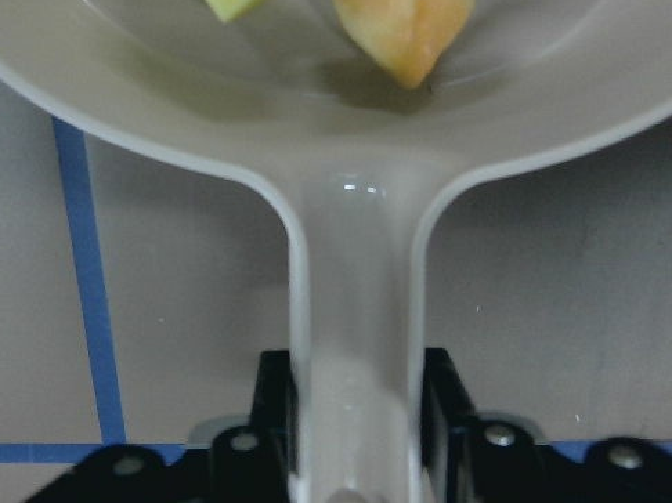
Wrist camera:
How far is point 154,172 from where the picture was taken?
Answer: 22.0 cm.
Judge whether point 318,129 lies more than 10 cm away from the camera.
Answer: Yes.
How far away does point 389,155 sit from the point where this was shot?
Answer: 15.0 cm.
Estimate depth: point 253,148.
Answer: 15.4 cm.
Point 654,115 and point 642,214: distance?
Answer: 9.9 cm.
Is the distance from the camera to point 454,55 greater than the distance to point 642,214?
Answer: No.
